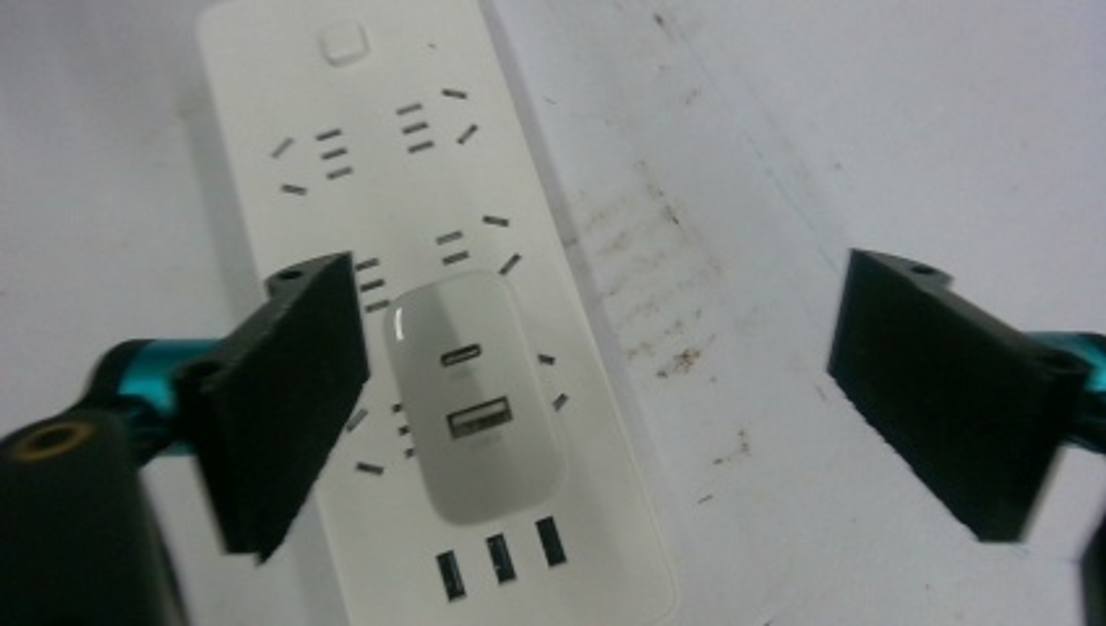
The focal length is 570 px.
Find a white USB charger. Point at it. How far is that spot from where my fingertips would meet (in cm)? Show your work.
Where the fingertips would meet: at (597, 345), depth ≈ 11.2 cm
White USB charger: at (476, 392), depth ≈ 15.7 cm
Forward = object depth − fingertip depth = 15.7 − 11.2 = 4.5 cm
Right of the fingertips ≈ -3.0 cm
Down from the fingertips ≈ 1.6 cm
Total distance = √(forward² + right² + down²) = √(4.5² + (-3.0)² + 1.6²) = 5.6 cm
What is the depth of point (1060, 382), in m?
0.06
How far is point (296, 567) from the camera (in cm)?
17.9
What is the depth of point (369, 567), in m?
0.15
